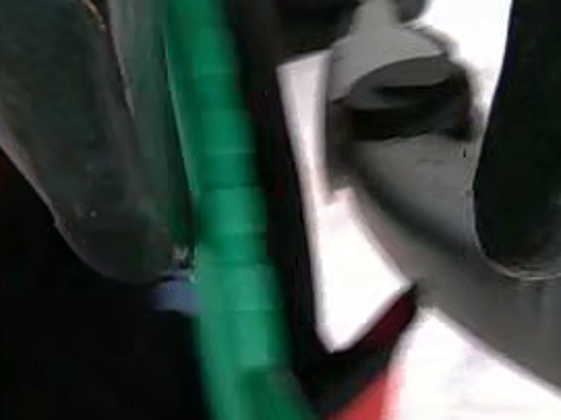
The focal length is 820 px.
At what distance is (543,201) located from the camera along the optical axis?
0.275 ft

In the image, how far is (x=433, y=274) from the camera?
14.82 inches

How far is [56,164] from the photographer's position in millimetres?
69

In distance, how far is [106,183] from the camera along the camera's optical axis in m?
0.073

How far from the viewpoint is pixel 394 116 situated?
1.458 feet

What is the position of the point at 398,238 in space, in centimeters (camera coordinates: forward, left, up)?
(40.3, -5.7, -1.4)

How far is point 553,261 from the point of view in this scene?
9.9 centimetres

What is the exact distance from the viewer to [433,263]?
1.228 feet

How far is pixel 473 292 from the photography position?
1.137ft

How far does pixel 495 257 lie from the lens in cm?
10.7
